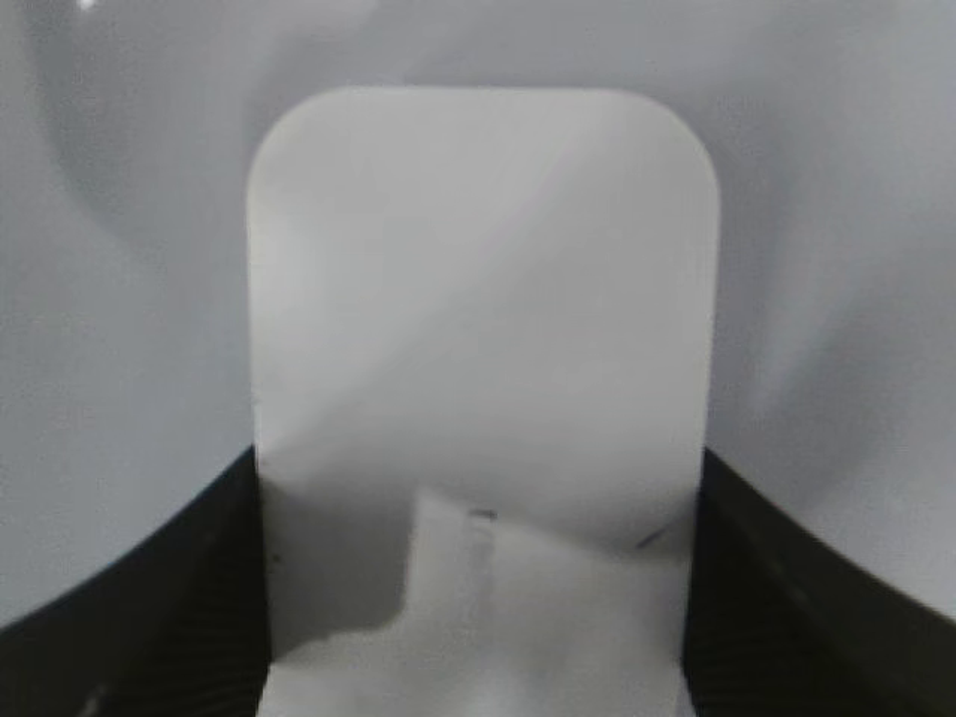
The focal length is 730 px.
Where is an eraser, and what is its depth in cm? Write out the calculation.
Pixel: (478, 344)
Edges: (254, 402), (707, 402)
Apparent span = 707 − 254 = 453 px
Physical span ≈ 5.9 cm
Distance from the camera = focal length × physical span / apparent span = 730 × 5.9 / 453 = 9.5 cm
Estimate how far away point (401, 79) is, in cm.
11.8
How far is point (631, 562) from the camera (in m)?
0.10
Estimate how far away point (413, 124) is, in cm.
9.0
